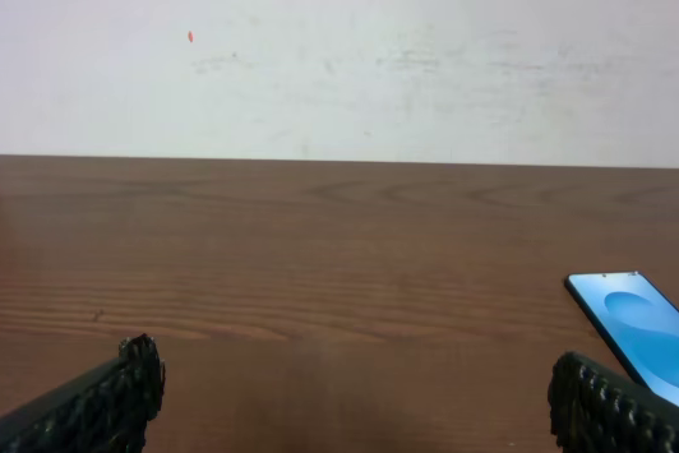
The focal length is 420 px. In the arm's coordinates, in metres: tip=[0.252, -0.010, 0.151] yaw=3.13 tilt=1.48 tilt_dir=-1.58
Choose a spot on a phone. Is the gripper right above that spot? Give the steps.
Phone: at (673, 361)
Where the gripper would land: below the image
Offset right in the image ≈ 0.235 m
Offset up in the image ≈ 0.143 m
Image right, in the arm's axes = (cos(yaw), sin(yaw)) = (cos(3.13), sin(3.13)) = (-1.000, 0.012)
Image up, in the arm's axes = (-sin(yaw), cos(yaw)) = (-0.012, -1.000)
Move = offset right × image right + offset up × image up = 0.235 × (-1.000, 0.012) + 0.143 × (-0.012, -1.000) = (-0.237, -0.140) m
New position = tip + move = (0.252, -0.010) + (-0.237, -0.140) = (0.015, -0.150) m
Distance to move = √((-0.237)² + (-0.140)²) = 0.275 m
Lined up (within 0.02 m)? 0.275 ≥ 0.02, so no
